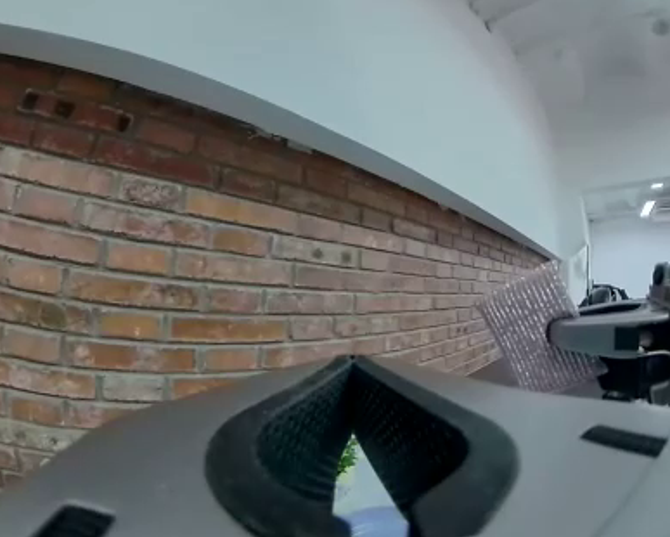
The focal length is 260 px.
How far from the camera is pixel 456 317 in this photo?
38.60 inches

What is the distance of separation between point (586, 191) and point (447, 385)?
10.119 ft

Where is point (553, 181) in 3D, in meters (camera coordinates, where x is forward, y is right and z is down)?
(1.801, 1.934, -0.722)

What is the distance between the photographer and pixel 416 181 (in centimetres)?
65.3

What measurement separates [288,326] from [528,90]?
2.55 metres

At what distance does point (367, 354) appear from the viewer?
0.70m

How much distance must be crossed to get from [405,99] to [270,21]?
14.97 inches

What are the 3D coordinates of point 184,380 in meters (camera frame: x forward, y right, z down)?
(0.439, -0.277, 0.212)

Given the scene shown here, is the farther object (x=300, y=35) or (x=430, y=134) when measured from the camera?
(x=430, y=134)

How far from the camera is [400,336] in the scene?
2.561 feet

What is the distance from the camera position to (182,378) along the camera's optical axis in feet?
1.44

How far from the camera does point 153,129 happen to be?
379mm

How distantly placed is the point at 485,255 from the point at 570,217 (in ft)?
5.99

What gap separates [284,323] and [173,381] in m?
0.25

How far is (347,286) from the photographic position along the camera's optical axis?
655mm

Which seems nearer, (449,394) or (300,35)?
(449,394)

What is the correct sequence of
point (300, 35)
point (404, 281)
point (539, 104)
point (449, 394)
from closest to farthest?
1. point (449, 394)
2. point (300, 35)
3. point (404, 281)
4. point (539, 104)

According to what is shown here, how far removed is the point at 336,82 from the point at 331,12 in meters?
0.20

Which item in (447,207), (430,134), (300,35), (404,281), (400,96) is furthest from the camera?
(447,207)

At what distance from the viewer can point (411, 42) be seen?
0.59 meters

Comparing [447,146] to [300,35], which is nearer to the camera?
[300,35]

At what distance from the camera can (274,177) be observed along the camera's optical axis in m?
0.53

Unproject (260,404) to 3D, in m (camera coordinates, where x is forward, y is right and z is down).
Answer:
(0.073, -0.022, 0.041)
